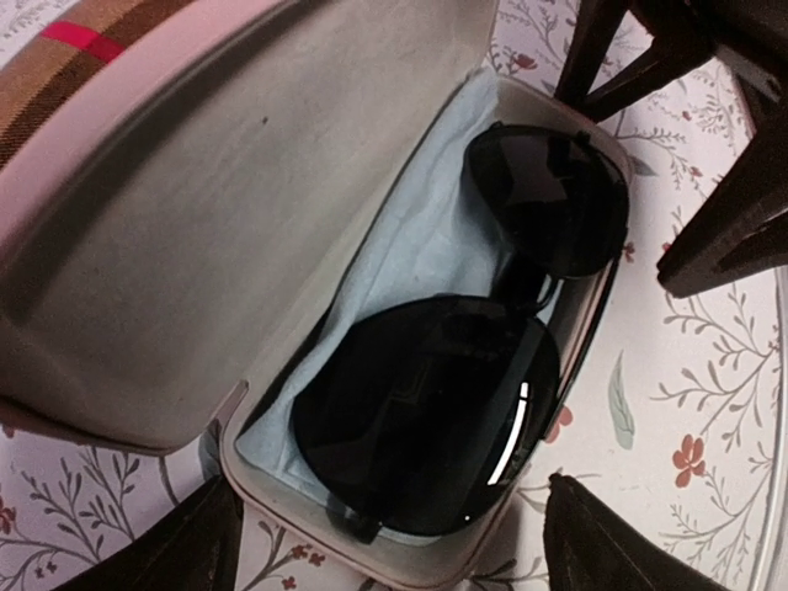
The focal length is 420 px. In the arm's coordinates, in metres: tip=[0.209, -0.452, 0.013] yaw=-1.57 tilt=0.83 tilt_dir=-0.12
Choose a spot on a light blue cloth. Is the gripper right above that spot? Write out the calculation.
Light blue cloth: pixel (434, 243)
Going straight down, the gripper lands at: (391, 501)
Error right in the picture ≈ 0.012 m
Error up in the picture ≈ 0.069 m
Picture right, in the arm's axes = (cos(yaw), sin(yaw)) = (cos(-1.57), sin(-1.57)) = (0.001, -1.000)
Picture up, in the arm's axes = (-sin(yaw), cos(yaw)) = (1.000, 0.001)
Move = error right · picture right + error up · picture up = 0.012 · (0.001, -1.000) + 0.069 · (1.000, 0.001) = (0.069, -0.012) m
Goal = tip + move = (0.209, -0.452) + (0.069, -0.012) = (0.278, -0.464) m
Distance to move = √(0.069² + (-0.012)²) = 0.070 m
Lined up (within 0.02 m)? 0.070 ≥ 0.02, so no
